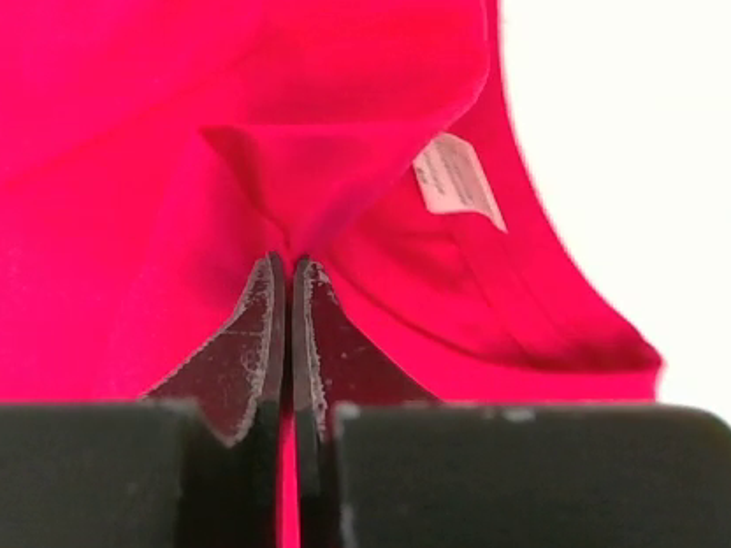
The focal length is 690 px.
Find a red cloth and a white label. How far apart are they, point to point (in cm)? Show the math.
Red cloth: at (41, 115), depth ≈ 19.8 cm
White label: at (454, 185), depth ≈ 19.8 cm
Offset across the image ≈ 12.1 cm
Depth offset = 19.8 − 19.8 = 0.0 cm
Total distance = √(offset across the image² + depth offset²) = √(12.1² + 0.0²) = 12.1 cm
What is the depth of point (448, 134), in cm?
19.6
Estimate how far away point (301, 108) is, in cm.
19.5
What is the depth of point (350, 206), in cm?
19.4
